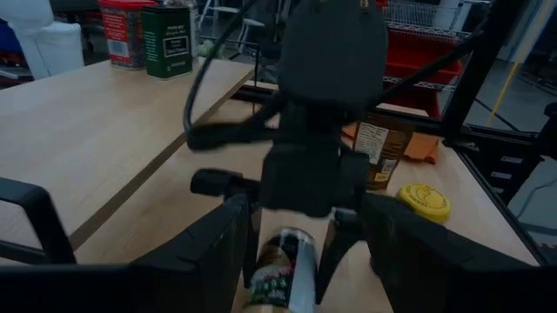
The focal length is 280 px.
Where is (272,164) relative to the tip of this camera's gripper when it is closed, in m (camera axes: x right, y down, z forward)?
(-0.015, -0.016, 0.064)

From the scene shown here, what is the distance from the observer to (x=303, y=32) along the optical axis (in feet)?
0.501

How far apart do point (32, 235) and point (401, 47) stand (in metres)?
2.218

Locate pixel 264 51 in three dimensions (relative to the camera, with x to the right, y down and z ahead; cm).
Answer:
(-17.3, -114.3, 299.5)

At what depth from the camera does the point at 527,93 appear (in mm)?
4065

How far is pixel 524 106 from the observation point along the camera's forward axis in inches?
137.72

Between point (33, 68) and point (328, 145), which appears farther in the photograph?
point (33, 68)

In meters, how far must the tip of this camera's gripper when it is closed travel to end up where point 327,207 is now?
0.071

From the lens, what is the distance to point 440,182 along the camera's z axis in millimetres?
501

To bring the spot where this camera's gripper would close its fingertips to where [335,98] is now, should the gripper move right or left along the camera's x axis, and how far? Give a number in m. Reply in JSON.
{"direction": "right", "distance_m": 0.020}

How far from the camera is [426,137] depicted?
64.5cm

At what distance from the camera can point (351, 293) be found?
293 mm

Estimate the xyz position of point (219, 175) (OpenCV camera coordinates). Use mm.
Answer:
(-53, 14, 246)

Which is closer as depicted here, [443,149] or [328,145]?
[328,145]

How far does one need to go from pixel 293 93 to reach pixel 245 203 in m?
0.079

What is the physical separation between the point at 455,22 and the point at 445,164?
2234mm

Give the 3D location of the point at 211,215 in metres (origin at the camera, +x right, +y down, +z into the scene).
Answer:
(-0.021, 0.017, 0.085)

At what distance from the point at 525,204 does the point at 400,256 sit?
7.468 feet

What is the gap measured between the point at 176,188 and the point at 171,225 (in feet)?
0.247

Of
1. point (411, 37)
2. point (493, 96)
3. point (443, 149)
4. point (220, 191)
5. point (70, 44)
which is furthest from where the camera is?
point (493, 96)

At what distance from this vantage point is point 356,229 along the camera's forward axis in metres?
0.224

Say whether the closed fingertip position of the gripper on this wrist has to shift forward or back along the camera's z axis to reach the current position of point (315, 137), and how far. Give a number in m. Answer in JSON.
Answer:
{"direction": "forward", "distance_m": 0.064}

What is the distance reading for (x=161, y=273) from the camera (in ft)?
0.142

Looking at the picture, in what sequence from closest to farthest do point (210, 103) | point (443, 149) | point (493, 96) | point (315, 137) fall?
point (315, 137)
point (210, 103)
point (443, 149)
point (493, 96)

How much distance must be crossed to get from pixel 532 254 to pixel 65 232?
509 mm

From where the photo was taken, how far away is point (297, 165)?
17.1cm

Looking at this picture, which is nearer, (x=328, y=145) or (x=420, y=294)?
(x=420, y=294)
